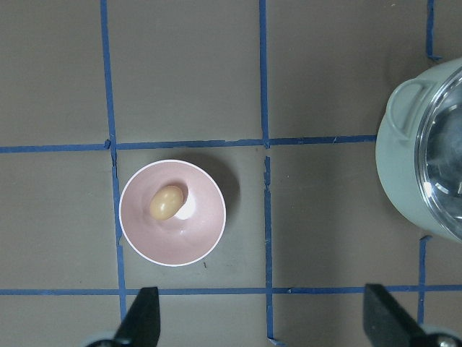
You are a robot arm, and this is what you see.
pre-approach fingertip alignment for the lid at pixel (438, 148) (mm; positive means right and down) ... [266, -59]
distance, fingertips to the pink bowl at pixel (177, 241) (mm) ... 363
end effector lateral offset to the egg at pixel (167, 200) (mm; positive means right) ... -111
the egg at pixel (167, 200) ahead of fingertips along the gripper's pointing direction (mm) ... 331
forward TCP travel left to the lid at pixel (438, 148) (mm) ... 308
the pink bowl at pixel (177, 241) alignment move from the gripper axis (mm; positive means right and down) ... [-100, 83]
